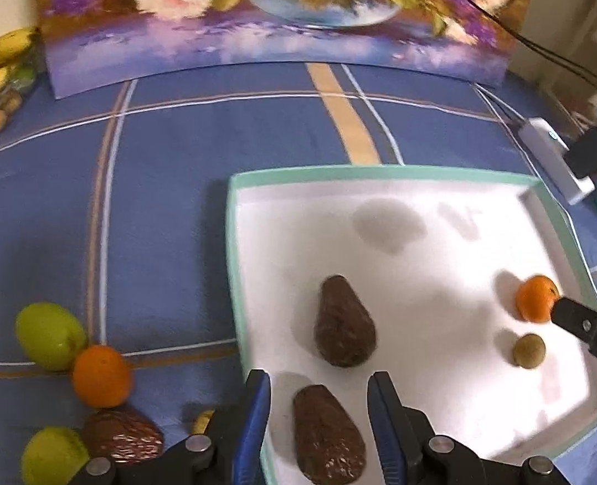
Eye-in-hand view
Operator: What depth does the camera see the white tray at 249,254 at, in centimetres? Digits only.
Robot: 21.9
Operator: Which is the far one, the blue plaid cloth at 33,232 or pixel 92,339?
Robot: blue plaid cloth at 33,232
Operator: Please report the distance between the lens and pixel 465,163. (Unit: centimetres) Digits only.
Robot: 30.0
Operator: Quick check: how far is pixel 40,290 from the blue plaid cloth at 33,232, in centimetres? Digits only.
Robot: 5.3
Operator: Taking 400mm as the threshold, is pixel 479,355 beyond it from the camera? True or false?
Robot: False.
